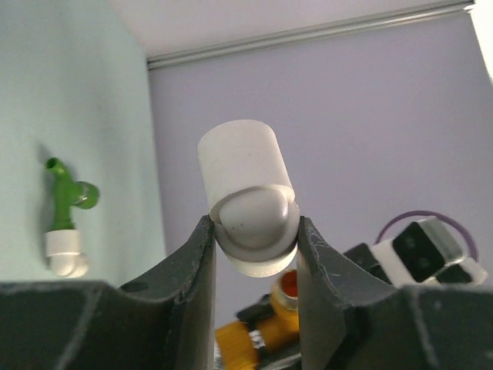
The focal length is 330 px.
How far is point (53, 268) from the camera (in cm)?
39.8
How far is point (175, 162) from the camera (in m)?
0.93
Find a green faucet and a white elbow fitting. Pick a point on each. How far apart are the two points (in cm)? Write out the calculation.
Green faucet: pixel (76, 194), depth ≈ 44.1 cm
White elbow fitting: pixel (248, 189), depth ≈ 11.8 cm
Difference in the image plane ≈ 24.8 cm
Depth difference = 44.1 - 11.8 = 32.3 cm
Total distance = √(difference in the image plane² + depth difference²) = √(24.8² + 32.3²) = 40.7 cm
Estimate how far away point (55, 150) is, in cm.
45.6
